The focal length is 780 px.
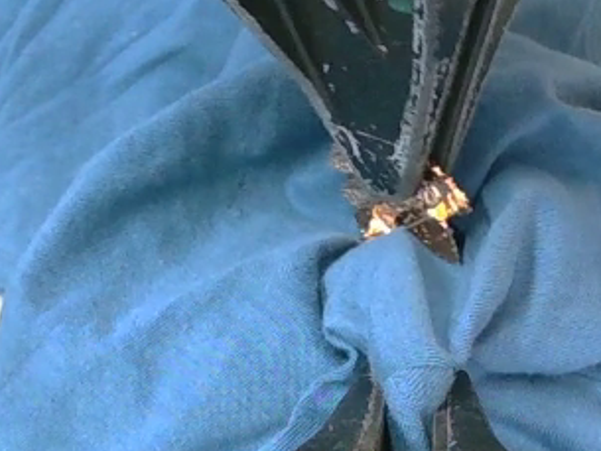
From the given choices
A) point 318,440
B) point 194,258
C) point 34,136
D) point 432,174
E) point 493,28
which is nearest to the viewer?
point 318,440

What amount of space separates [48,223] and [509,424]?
103mm

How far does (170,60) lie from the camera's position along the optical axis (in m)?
0.296

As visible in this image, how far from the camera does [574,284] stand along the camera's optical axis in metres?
0.149

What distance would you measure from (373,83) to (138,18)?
18.9cm

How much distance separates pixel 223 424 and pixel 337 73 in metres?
0.069

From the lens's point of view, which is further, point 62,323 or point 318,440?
point 62,323

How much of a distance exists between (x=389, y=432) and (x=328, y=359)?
0.133ft

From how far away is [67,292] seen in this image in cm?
16.7

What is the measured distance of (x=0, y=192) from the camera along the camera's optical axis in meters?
0.309

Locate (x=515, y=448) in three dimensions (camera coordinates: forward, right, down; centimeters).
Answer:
(14.9, 4.3, 4.5)

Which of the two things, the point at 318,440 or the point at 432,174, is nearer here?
the point at 318,440

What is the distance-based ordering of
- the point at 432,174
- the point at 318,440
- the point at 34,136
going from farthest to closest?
1. the point at 34,136
2. the point at 432,174
3. the point at 318,440

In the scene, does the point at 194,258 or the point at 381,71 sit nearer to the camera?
the point at 381,71

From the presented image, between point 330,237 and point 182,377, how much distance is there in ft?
0.138

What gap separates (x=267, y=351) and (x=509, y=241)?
0.052 meters

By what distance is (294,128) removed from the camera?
190 millimetres

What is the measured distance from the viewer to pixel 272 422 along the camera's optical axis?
0.150 m

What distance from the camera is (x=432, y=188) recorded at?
15.2 cm

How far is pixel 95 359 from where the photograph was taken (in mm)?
158

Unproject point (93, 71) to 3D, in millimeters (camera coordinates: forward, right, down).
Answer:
(308, -74, -56)

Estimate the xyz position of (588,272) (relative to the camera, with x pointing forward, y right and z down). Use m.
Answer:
(0.151, 0.059, 0.009)

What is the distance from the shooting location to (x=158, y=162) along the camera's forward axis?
0.179 m
